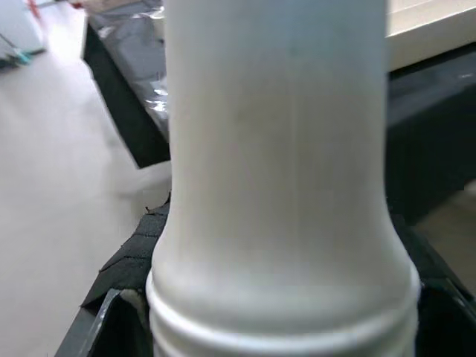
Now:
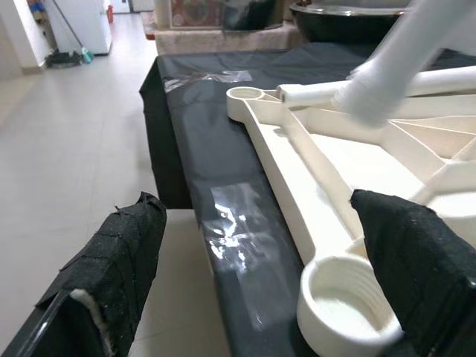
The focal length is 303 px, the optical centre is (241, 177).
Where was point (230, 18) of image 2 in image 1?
out of view
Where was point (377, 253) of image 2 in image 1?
on the gripper
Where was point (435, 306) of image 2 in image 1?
on the gripper
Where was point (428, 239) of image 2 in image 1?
on the gripper
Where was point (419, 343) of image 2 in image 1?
on the gripper
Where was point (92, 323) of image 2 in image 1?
on the gripper
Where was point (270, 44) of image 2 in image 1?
out of view
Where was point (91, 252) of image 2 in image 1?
on the gripper
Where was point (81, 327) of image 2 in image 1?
on the gripper
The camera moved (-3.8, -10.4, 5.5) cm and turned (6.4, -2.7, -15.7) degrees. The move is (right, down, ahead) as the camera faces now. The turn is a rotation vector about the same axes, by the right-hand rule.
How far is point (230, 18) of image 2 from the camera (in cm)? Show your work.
Same point in image 1: out of view, so can't triangulate
Depth ≈ 104.5 cm
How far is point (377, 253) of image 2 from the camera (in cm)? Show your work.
Same point in image 1: it moves with the camera, so can't triangulate
Depth ≈ 8.9 cm
